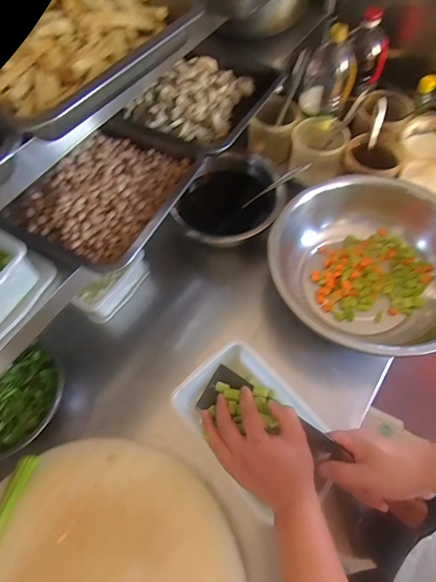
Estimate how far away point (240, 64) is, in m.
0.672
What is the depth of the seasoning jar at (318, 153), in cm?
85.6
